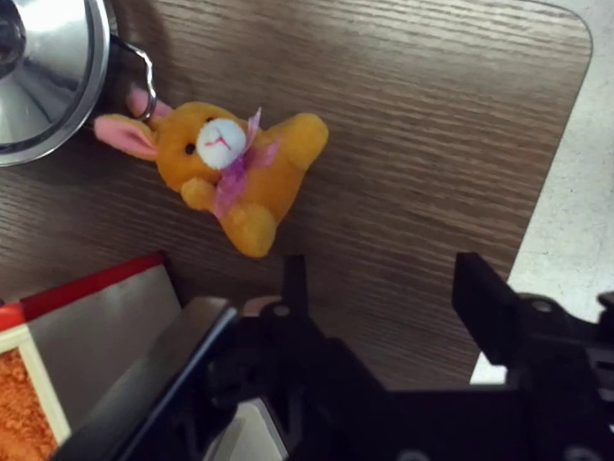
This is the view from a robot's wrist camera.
the depth at the spot at (277, 289)? [inches] Return JSON. Answer: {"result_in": 8.6}
What's the distance to the spot at (43, 383) from the camera position? [inches] Return JSON. Answer: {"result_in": 5.2}
From the viewpoint of this shot, is the pot at (25, 102) under 3 inches away? Return JSON. Answer: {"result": false}
Now determine: the spot at (91, 47) or the spot at (64, 241), which is farther from the camera? Return JSON. Answer: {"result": "spot at (64, 241)"}
How far off is the spot at (337, 173) from whoever took this picture? [inches] Return JSON. Answer: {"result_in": 8.1}
Straight-line distance, the pot at (25, 102) to the spot at (91, 47)? [inches] Return JSON. Answer: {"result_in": 1.4}
Estimate the distance that separates the spot at (310, 103) and the spot at (219, 216). [inches] Return JSON. Answer: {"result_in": 2.5}
The spot at (310, 103) — depth? [inches] Return JSON. Answer: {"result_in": 7.9}
